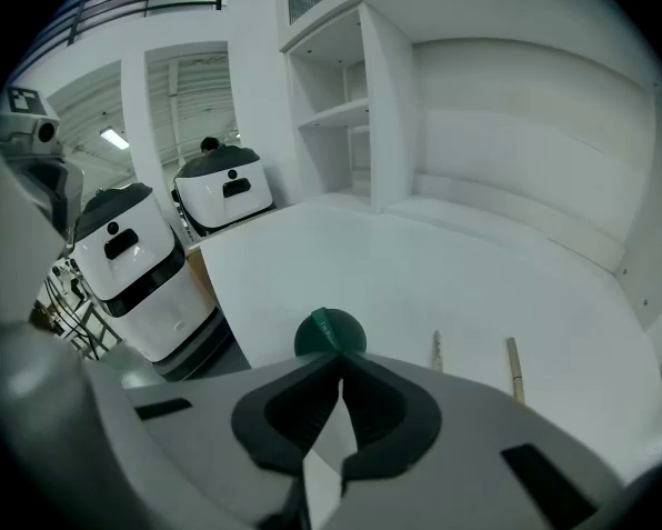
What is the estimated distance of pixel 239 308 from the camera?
0.189 meters

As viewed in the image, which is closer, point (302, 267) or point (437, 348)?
point (437, 348)

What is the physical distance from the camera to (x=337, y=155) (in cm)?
55.2

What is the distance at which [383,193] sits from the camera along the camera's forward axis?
1.250 feet

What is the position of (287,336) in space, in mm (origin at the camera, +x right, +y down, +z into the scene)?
(-43, 69, 153)

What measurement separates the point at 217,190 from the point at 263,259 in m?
0.810

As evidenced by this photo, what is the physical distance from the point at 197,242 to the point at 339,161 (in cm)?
70.0

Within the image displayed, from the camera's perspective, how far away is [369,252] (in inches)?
10.01

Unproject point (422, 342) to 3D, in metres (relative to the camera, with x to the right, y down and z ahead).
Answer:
(0.080, 0.069, 0.128)

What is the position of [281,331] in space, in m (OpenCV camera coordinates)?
(-0.049, 0.066, 0.157)

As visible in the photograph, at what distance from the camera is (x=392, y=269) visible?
0.216 m

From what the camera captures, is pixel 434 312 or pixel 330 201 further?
pixel 330 201

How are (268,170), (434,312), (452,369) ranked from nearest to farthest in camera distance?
(452,369), (434,312), (268,170)

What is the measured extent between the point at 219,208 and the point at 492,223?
44.94 inches

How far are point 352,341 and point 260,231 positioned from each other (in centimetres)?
35.5

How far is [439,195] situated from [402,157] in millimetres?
169

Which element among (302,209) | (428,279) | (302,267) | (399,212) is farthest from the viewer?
(302,209)

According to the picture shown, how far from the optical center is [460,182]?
375 millimetres

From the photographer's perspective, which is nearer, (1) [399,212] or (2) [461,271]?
(2) [461,271]

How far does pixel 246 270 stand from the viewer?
0.256 meters

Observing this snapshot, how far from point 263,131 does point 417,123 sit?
1084 mm

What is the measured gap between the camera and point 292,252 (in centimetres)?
28.4

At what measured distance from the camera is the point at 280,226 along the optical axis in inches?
15.69
